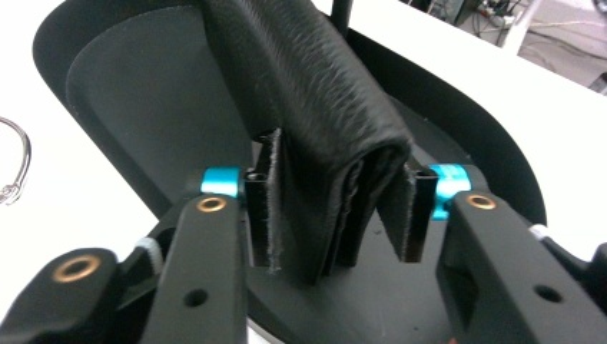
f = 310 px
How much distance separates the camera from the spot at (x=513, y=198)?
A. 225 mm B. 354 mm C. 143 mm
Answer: C
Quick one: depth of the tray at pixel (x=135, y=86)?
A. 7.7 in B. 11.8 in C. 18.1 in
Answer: A
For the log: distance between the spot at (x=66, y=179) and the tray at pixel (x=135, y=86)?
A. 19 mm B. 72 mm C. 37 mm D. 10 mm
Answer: B
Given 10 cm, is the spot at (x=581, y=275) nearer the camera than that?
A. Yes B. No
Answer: A
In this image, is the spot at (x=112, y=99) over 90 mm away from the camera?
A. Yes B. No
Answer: A
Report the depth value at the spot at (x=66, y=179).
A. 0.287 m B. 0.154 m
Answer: B
